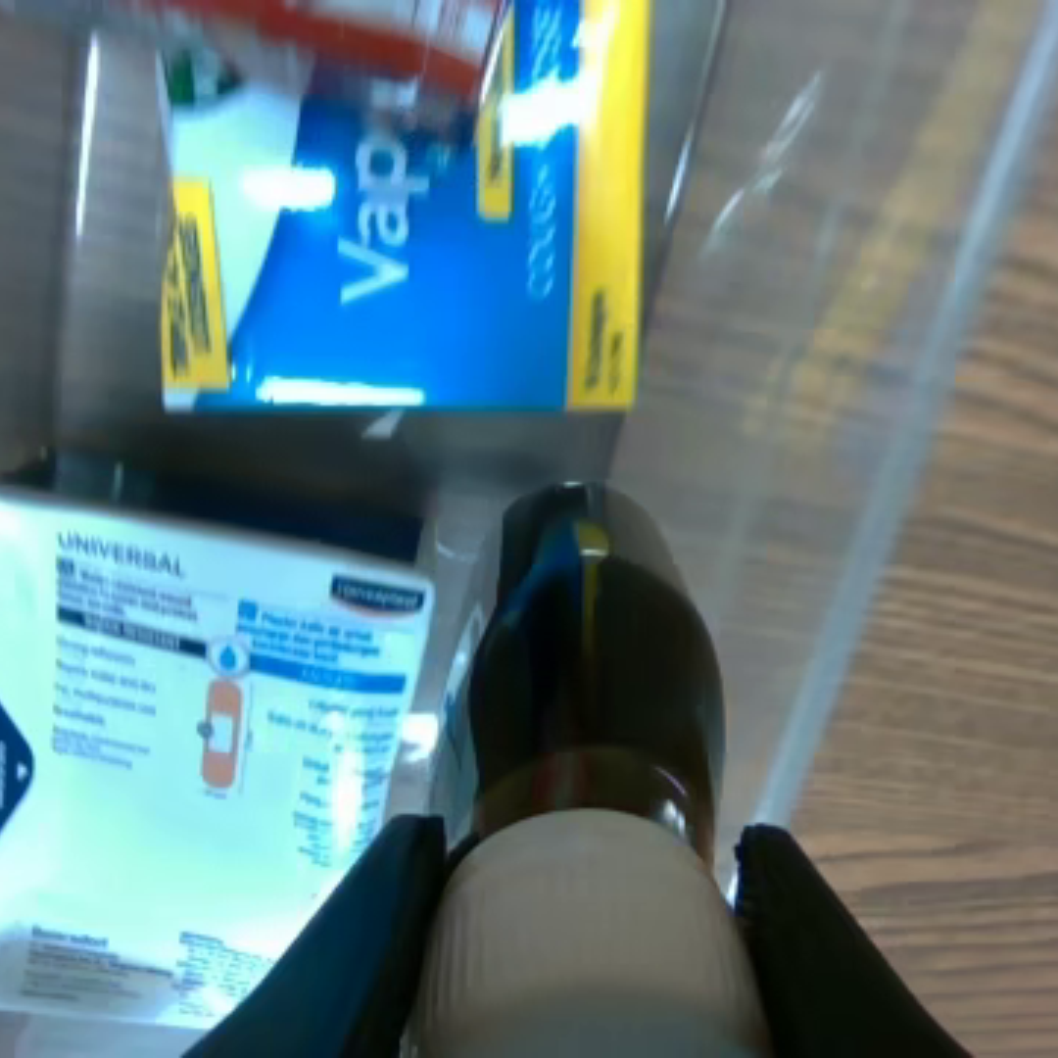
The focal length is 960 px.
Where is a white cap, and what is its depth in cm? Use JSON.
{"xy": [589, 959], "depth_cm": 7.1}
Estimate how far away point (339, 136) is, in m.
0.15
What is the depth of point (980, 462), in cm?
23.0
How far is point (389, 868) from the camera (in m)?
0.08
